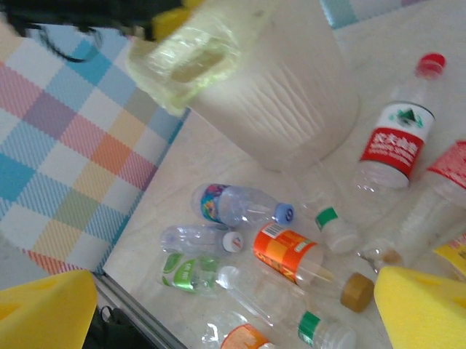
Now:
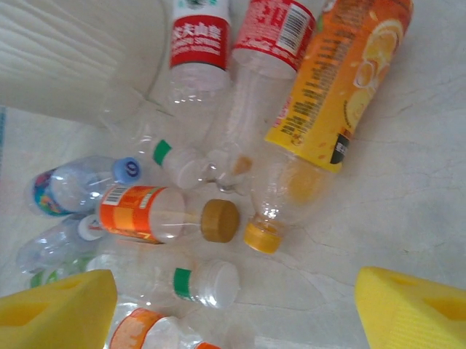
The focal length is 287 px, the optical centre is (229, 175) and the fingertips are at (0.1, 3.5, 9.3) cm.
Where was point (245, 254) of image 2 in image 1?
[366, 330]
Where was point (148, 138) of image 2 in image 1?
[317, 200]
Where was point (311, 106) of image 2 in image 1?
out of view
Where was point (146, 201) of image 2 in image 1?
[301, 247]
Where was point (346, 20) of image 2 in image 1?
out of view
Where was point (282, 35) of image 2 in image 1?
out of view
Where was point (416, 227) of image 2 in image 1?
out of view
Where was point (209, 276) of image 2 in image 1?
[335, 334]
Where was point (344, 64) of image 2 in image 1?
out of view
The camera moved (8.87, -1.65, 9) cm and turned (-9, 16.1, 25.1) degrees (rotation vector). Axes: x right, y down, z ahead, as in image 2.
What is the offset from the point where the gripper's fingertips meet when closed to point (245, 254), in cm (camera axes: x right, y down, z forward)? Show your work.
Match in image 1: (366, 330)
Lens distortion: small
With the camera's turn undone = (366, 330) rotated by (9, -16.1, -25.1) degrees = (309, 220)
Parallax in x = 309 - 245 = 64 px
Pixels from centre = 309 - 229 = 80 px
Depth = (focal length * move right - pixels from centre * move ahead) / parallax = (287 * 8.87 - 80 * 9) / 64 = (2545.69 - 720) / 64 = 1825.69 / 64 = 28.5 cm
Right of the camera = (x - centre x) * depth / focal length = (245 - 229) * 28.5 / 287 = 1.6 cm
Down from the camera = (y - centre y) * depth / focal length = (254 - 175) * 28.5 / 287 = 7.8 cm
Offset = (right, down, depth) - fingertips = (1.6, 7.8, 28.5) - (0.1, 3.5, 9.3) = (1.5, 4.3, 19.2) cm
Would the fingertips close on that exact spot? no
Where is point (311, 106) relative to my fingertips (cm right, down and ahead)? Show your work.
Match in image 1: out of view, so can't triangulate
Depth ~ 19.6 cm
Right of the camera = (x - centre x) * depth / focal length = (311 - 229) * 19.6 / 287 = 5.6 cm
Down from the camera = (y - centre y) * depth / focal length = (106 - 175) * 19.6 / 287 = -4.7 cm
Offset = (right, down, depth) - fingertips = (5.6, -4.7, 19.6) - (0.1, 3.5, 9.3) = (5.5, -8.2, 10.3) cm
Would the fingertips close on that exact spot? no
